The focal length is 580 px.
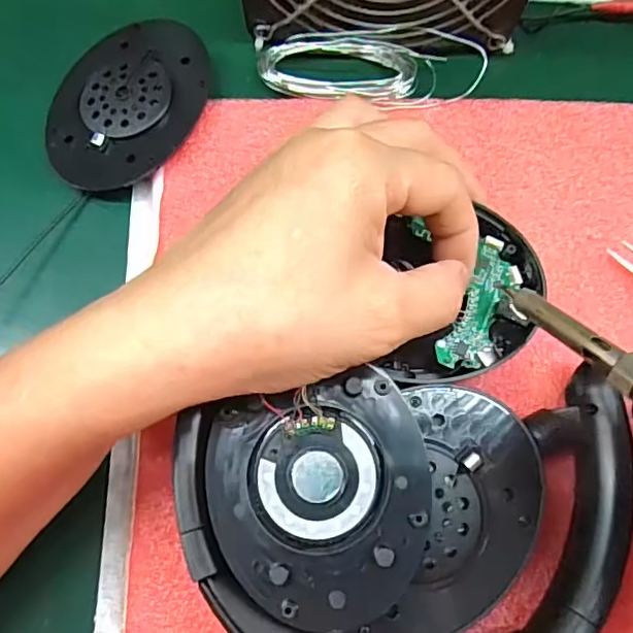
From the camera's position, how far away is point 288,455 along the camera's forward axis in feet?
0.61

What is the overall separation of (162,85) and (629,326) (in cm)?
22.0

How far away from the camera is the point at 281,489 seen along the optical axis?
0.603 feet

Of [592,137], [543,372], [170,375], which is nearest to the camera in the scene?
[170,375]

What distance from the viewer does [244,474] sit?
0.610 feet

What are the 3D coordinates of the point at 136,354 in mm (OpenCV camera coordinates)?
(-46, 10, 149)

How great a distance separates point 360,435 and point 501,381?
72 millimetres

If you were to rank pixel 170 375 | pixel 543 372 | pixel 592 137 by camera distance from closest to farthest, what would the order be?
1. pixel 170 375
2. pixel 543 372
3. pixel 592 137

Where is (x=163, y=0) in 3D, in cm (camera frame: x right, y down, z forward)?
(-7.6, -15.6, 28.9)

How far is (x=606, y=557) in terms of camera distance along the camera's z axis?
190 millimetres

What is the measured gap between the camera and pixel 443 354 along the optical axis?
213 millimetres

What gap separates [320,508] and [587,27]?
25.1cm

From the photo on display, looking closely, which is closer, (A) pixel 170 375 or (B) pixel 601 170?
(A) pixel 170 375

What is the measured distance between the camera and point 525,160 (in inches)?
9.89

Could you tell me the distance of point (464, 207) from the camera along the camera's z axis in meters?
0.19

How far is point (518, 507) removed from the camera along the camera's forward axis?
19.1 centimetres

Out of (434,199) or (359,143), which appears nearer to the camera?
(359,143)

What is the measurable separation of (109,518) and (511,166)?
217 mm

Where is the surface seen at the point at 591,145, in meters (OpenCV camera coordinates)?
(0.119, -0.074, 0.253)

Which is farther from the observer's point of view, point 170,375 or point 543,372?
point 543,372

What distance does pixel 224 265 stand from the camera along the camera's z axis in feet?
0.50

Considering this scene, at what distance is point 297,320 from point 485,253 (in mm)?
104
